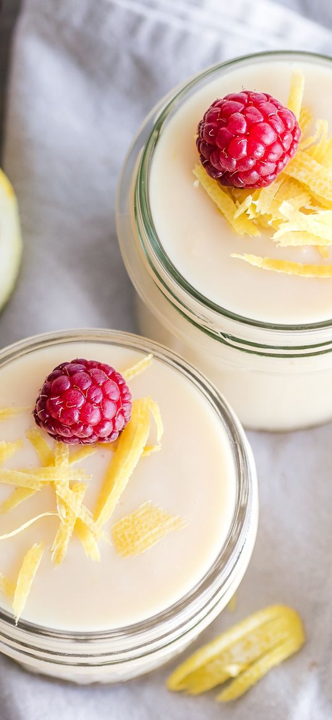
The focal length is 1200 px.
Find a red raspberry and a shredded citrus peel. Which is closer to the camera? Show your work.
Red raspberry: at (247, 139), depth ~ 23.0 cm
Shredded citrus peel: at (242, 654), depth ~ 27.0 cm
Depths: 23.0 < 27.0
Closer to the camera: red raspberry
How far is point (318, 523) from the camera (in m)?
0.28
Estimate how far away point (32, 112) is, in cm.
29.9
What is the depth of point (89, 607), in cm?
23.0
